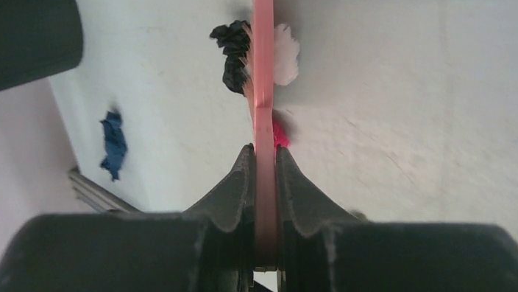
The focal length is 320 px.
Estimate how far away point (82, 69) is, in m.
0.49
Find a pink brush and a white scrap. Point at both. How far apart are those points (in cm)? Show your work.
Pink brush: pixel (263, 79), depth ≈ 15.5 cm
White scrap: pixel (286, 53), depth ≈ 22.4 cm
Offset in the image plane ≈ 3.0 cm
Depth offset = 22.4 - 15.5 = 6.9 cm
Total distance = sqrt(offset in the image plane^2 + depth offset^2) = sqrt(3.0^2 + 6.9^2) = 7.5 cm
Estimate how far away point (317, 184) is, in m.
0.28
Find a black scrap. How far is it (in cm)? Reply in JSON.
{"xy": [231, 55], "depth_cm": 25.3}
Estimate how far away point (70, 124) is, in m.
0.61
